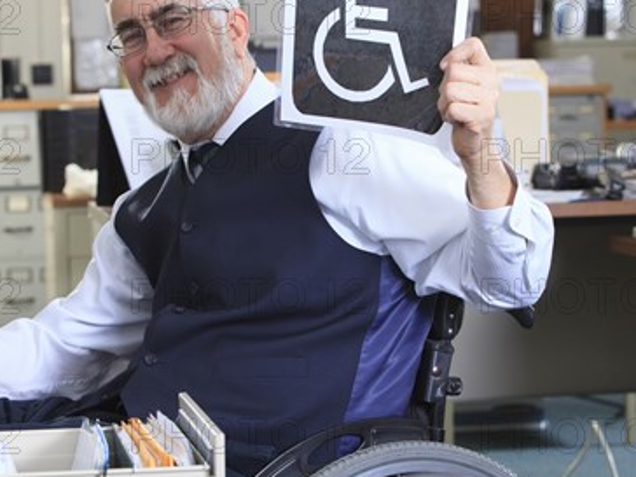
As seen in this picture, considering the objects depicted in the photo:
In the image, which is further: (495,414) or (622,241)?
(495,414)

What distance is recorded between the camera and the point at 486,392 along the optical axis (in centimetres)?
341

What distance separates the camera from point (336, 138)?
1.86 m

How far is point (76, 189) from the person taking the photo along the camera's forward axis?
4.24 metres

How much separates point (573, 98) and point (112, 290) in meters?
5.33

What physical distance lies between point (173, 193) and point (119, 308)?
0.23m

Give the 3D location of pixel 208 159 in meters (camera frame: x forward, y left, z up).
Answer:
(2.00, 0.15, 0.11)

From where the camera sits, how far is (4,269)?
21.2ft

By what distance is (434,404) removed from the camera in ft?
5.90

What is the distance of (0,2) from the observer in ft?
25.4

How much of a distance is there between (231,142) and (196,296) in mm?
226

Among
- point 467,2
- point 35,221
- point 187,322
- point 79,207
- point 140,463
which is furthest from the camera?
point 35,221

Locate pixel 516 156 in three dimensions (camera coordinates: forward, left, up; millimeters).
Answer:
(3390, -473, 196)

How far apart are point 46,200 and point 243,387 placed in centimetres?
264

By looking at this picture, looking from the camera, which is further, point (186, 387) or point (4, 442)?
point (186, 387)

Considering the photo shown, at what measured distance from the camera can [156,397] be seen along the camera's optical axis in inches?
74.6

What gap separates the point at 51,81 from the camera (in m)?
7.79

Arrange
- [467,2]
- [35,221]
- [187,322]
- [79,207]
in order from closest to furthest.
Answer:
[467,2]
[187,322]
[79,207]
[35,221]

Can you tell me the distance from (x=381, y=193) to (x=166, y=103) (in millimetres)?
387

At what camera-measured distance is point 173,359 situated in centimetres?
191

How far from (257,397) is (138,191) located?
481 millimetres

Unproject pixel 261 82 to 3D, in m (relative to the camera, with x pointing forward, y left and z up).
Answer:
(2.06, 0.08, 0.23)

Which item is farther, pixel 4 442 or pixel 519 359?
pixel 519 359
